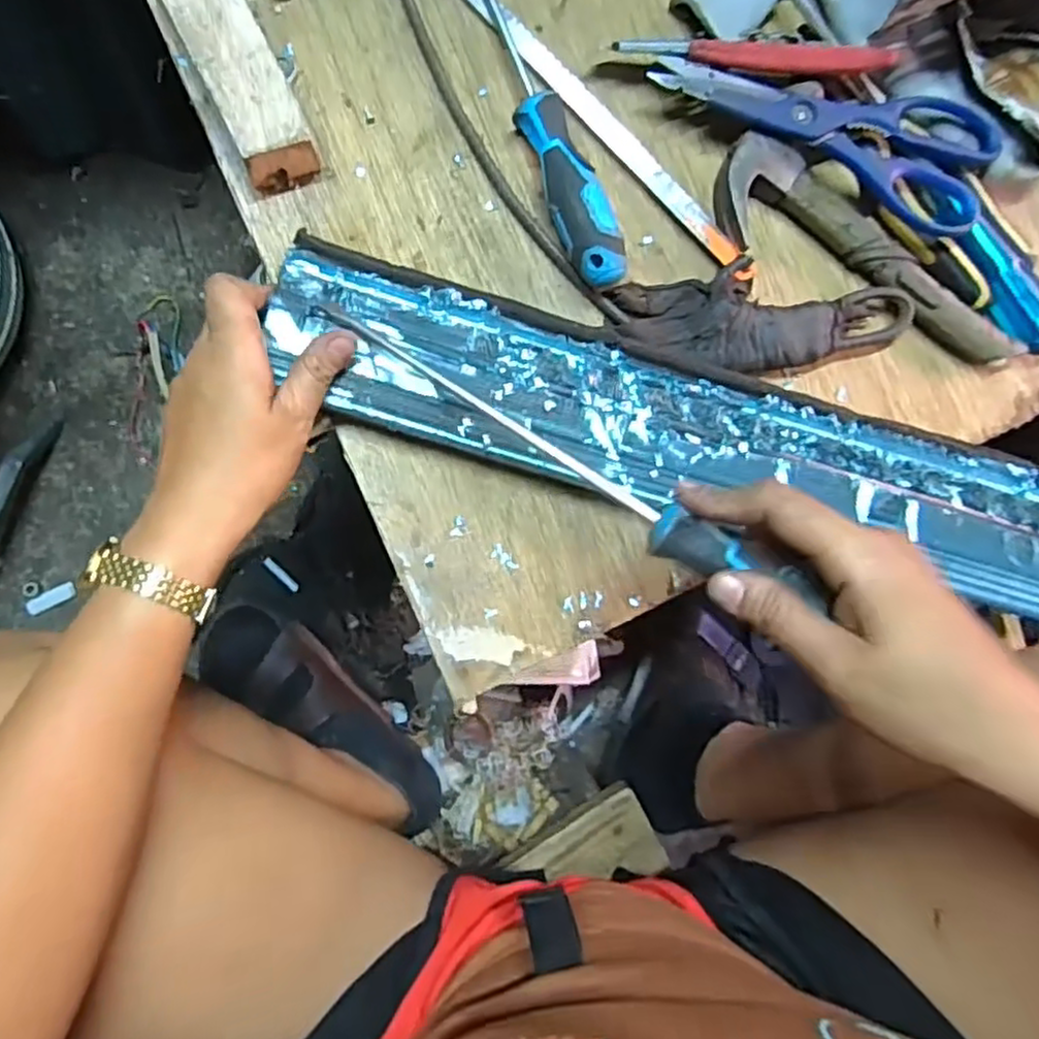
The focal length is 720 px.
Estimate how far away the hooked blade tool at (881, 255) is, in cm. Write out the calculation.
Edges: (739, 138), (1000, 366)
True size across the view ≈ 20.4 cm
Size in pixels = sqrt((1000 - 739)^2 + (366 - 138)^2) = 347 px
Distance = focal length * true size / size in pixels = 720 * 20.4 / 347 = 42.3 cm
